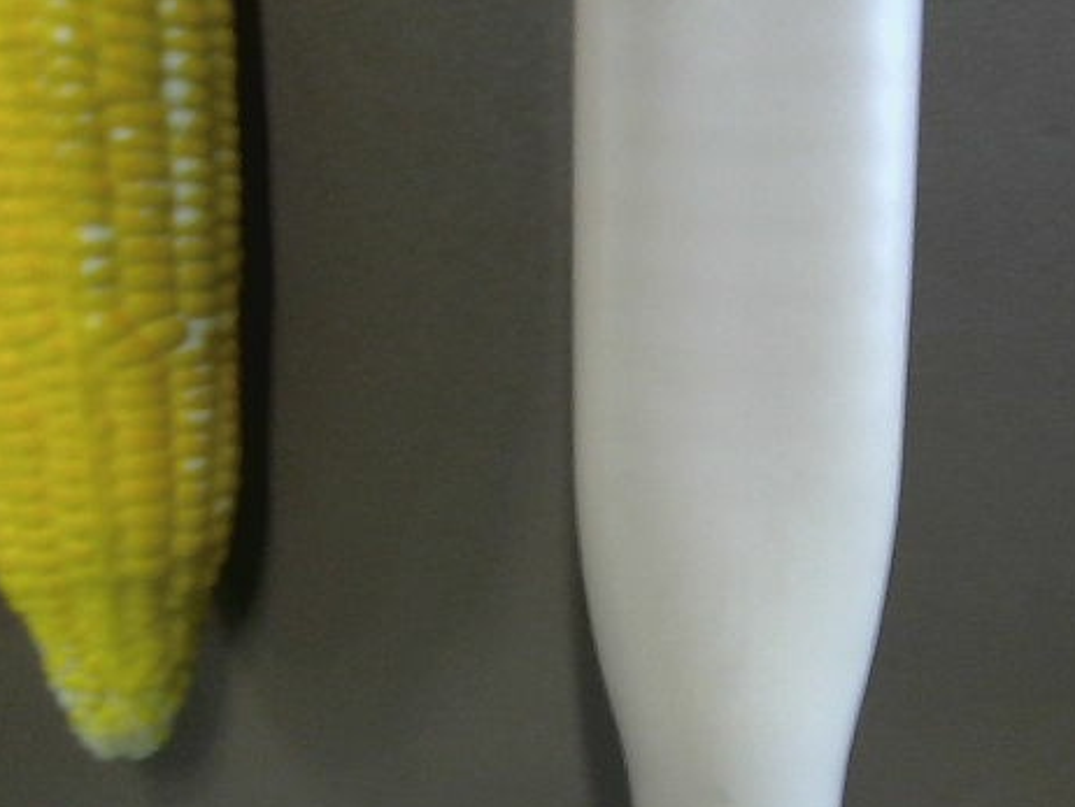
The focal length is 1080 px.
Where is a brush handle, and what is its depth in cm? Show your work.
Pixel: (743, 333)
Edges: (575, 426), (903, 428)
Size in the image = √((903 − 575)² + (428 − 426)²) = 328 px
Real size ≈ 3.5 cm
Distance = focal length × real size ÷ size in the image = 1080 × 3.5 ÷ 328 = 11.5 cm
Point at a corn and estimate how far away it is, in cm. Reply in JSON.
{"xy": [89, 333], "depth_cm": 13.4}
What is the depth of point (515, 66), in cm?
17.3
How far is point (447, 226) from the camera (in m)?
0.18
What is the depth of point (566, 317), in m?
0.18
